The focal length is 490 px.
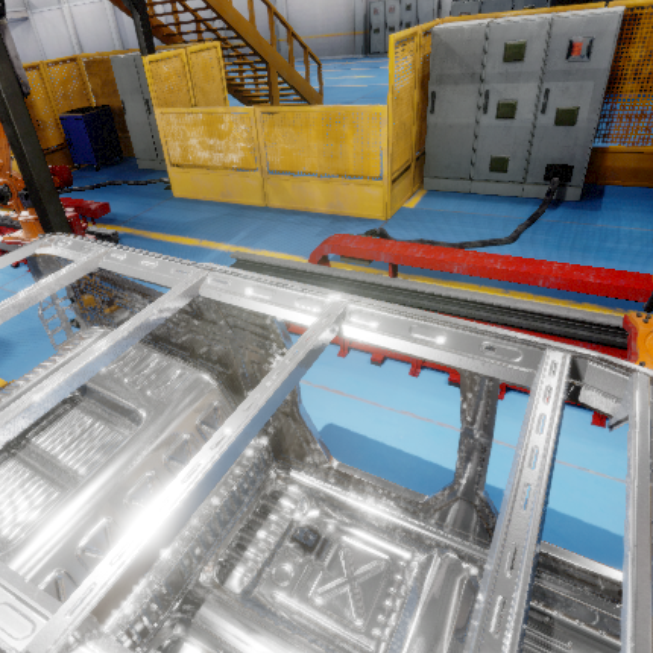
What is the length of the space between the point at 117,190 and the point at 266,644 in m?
8.85

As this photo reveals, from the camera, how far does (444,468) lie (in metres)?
3.39

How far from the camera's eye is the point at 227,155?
749cm

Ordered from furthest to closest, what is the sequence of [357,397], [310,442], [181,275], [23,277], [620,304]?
[23,277] > [620,304] > [357,397] > [310,442] > [181,275]

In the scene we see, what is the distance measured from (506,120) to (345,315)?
6.21m

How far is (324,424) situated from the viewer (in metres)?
3.75

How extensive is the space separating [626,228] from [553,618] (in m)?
5.25

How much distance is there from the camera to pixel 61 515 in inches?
76.1

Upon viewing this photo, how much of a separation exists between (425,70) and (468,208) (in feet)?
6.76

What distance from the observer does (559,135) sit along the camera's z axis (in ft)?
21.7

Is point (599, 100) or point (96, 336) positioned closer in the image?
point (96, 336)

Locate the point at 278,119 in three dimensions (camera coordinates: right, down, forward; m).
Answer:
(-0.71, -2.95, 6.78)

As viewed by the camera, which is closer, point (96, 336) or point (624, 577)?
point (624, 577)

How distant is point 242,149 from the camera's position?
7.31 metres

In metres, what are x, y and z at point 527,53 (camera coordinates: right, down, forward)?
(2.43, -3.37, 6.26)

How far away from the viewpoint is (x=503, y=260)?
4454 mm

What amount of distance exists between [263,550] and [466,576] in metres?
0.97

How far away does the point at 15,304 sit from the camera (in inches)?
72.4

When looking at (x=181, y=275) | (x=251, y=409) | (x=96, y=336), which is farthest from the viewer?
(x=96, y=336)

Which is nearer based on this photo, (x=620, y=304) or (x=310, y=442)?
(x=310, y=442)

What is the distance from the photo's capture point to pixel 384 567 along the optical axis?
2498 mm

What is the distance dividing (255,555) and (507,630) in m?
1.87

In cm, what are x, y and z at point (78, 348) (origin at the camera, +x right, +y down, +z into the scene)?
(-149, 13, 275)
